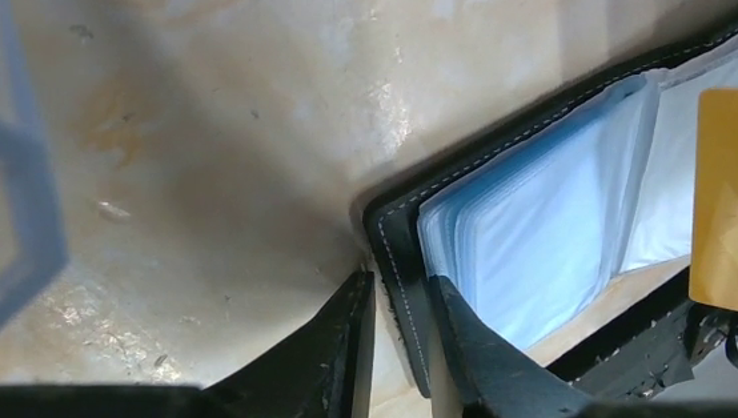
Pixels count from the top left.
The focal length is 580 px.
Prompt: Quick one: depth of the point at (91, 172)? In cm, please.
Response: Approx. 9.7 cm

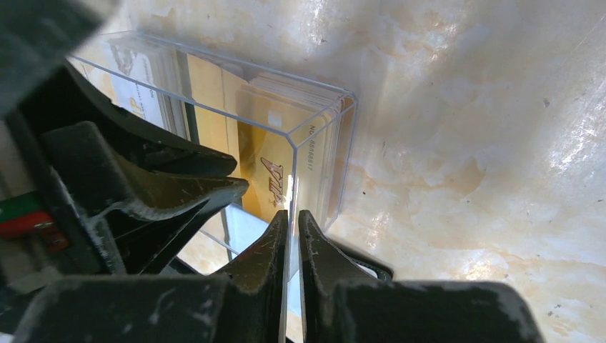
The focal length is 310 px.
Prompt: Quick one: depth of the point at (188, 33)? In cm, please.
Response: Approx. 20.7 cm

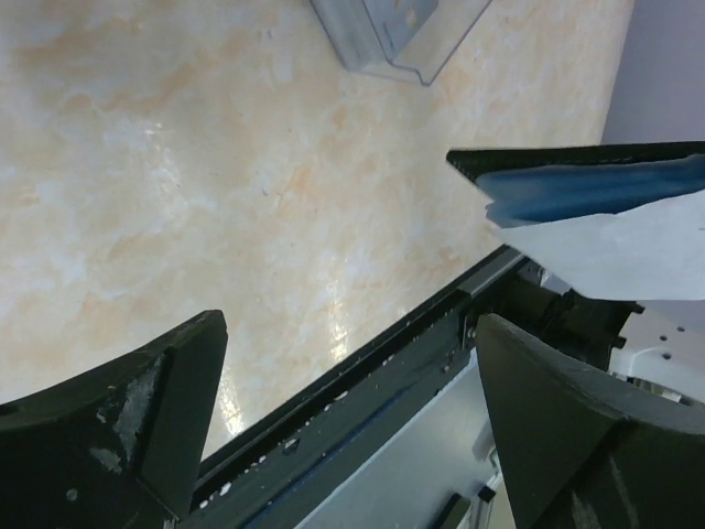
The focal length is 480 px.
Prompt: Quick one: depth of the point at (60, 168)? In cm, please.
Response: Approx. 20.4 cm

